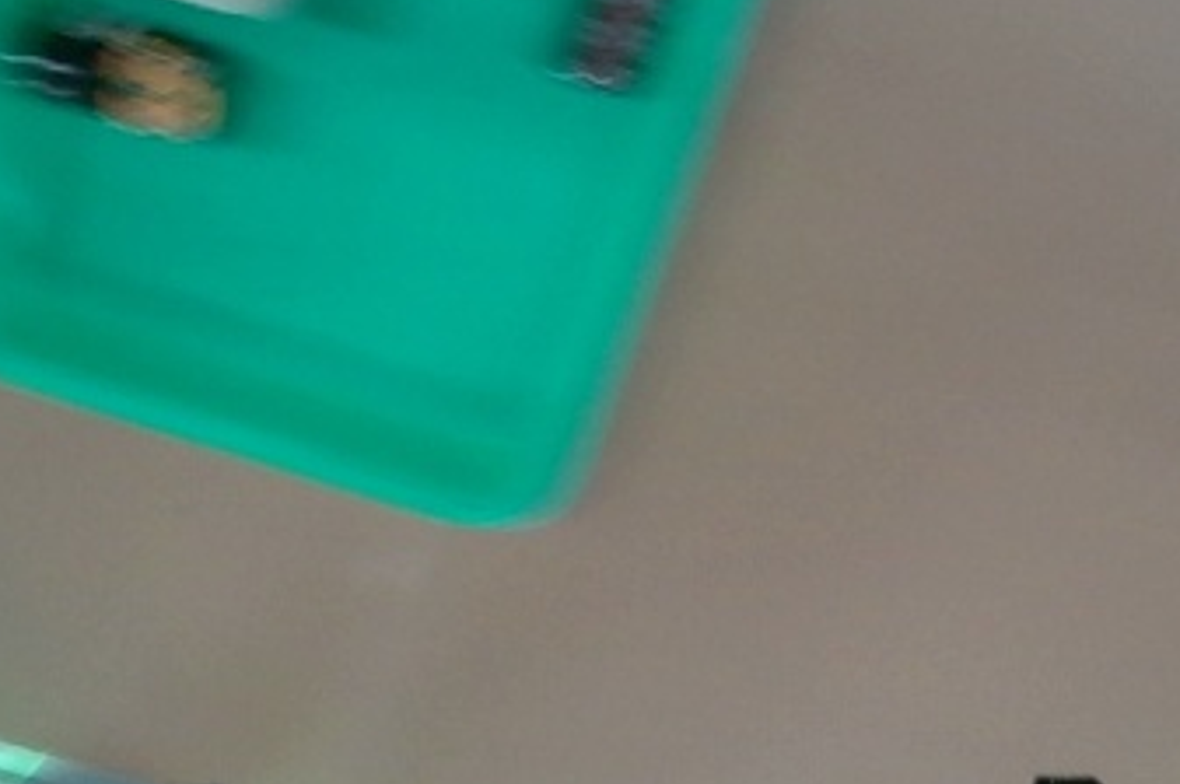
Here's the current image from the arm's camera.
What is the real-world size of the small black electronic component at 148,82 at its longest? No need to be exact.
74mm.
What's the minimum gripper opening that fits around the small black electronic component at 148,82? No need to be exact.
33mm.
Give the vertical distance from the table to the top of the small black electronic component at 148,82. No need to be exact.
28mm.
